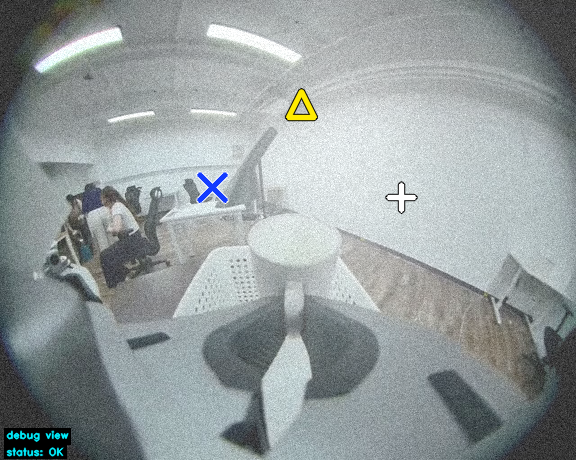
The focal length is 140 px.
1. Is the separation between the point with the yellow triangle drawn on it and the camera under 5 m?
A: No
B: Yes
B
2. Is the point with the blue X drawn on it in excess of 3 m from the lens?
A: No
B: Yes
B
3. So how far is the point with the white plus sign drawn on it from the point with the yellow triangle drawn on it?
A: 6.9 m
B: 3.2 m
B
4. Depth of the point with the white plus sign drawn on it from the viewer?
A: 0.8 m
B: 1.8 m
B
